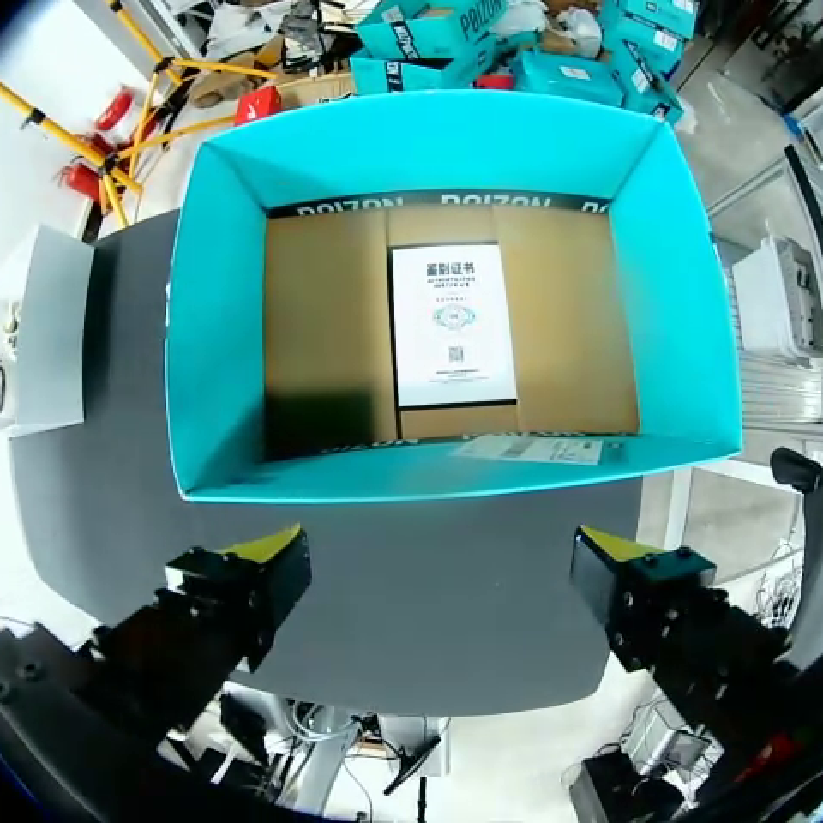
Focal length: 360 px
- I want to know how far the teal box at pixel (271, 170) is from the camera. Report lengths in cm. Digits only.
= 25.2
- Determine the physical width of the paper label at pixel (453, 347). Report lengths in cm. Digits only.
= 11.1
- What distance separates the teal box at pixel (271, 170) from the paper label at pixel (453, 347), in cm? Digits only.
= 25.1
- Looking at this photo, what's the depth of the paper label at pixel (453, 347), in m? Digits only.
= 0.343
